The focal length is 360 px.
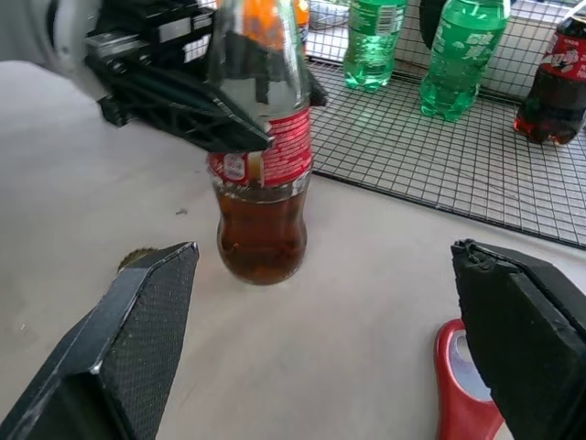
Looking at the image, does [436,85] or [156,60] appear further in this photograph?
[436,85]

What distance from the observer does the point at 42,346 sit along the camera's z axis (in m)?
0.184

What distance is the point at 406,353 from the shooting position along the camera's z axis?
0.191m

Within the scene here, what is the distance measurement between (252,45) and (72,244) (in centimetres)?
18.0

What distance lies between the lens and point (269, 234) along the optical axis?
0.199 meters

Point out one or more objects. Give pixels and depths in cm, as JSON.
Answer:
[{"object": "bottle", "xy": [261, 183], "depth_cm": 17.2}, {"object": "opener", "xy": [462, 389], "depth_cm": 17.5}]

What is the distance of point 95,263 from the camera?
225mm

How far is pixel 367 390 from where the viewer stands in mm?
176

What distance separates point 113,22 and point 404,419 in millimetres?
225

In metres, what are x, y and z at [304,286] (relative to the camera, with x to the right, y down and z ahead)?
(0.010, 0.042, 0.222)

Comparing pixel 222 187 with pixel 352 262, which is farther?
pixel 352 262

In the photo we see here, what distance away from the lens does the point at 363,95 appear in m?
0.428

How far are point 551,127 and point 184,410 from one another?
399mm

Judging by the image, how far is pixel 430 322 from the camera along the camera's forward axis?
0.206 meters

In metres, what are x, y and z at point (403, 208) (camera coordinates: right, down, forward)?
(0.090, -0.008, 0.281)

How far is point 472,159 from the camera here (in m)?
0.339

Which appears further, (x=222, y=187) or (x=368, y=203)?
(x=368, y=203)

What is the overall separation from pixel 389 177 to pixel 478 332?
0.238 meters
